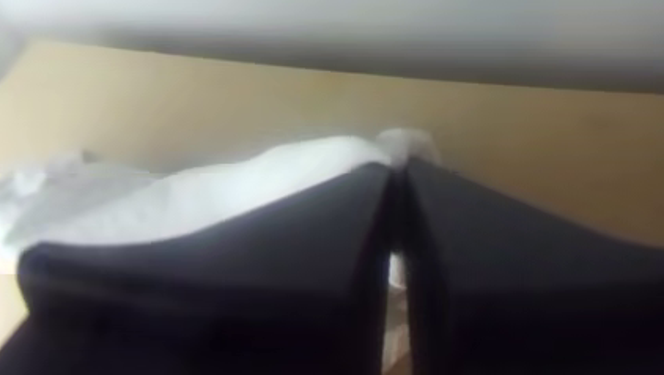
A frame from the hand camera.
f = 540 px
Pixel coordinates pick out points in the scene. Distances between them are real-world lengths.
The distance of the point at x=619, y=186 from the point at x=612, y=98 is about 10.6 centimeters.
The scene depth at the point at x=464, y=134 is 53.1 centimeters.
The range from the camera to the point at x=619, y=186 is 45.4 centimeters.
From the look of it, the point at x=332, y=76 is 61.7 centimeters from the camera.
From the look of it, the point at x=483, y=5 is 59.3 centimeters from the camera.
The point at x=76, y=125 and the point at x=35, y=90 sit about 15.1 centimeters from each other.
